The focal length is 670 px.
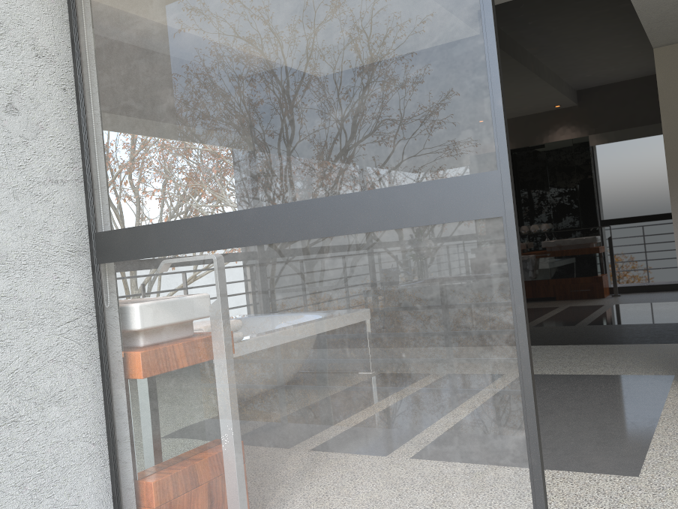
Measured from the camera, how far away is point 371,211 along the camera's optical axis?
149 centimetres

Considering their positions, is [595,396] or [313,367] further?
[595,396]

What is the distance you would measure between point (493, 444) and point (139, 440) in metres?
1.37

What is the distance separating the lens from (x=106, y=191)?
334 cm

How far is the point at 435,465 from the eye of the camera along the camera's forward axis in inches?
100

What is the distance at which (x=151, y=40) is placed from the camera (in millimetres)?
4065

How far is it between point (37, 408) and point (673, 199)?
493 centimetres

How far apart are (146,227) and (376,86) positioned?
5.83 feet

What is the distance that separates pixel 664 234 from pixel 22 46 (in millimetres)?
4887

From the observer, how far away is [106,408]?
1.96m

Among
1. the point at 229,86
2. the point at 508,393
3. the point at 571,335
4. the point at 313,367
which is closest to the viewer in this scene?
the point at 313,367

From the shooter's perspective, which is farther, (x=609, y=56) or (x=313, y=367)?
(x=609, y=56)

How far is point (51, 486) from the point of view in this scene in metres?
1.80

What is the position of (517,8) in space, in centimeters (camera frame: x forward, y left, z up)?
(575, -154, 213)

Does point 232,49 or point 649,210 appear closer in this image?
point 232,49

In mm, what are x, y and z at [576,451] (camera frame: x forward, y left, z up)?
(2917, -1025, -850)

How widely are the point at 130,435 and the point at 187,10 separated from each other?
2593mm

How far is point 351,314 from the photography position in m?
1.34

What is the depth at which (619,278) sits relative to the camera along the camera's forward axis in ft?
17.9

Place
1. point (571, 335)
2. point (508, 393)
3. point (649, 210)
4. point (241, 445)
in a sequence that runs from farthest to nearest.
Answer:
point (571, 335) > point (649, 210) > point (241, 445) > point (508, 393)

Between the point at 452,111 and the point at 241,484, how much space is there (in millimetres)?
2004

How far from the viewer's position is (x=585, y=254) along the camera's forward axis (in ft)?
18.3

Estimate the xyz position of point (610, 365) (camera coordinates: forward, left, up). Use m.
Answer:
(4.68, -1.89, -0.77)
